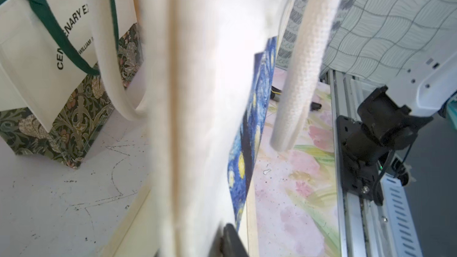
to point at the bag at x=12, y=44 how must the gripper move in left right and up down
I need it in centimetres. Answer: Go 20.6 centimetres to the left and 5.6 centimetres up.
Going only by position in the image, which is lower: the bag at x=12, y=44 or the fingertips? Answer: The fingertips are lower in the image.
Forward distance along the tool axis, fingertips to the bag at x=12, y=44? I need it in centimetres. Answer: 17.4 centimetres along the approach axis.
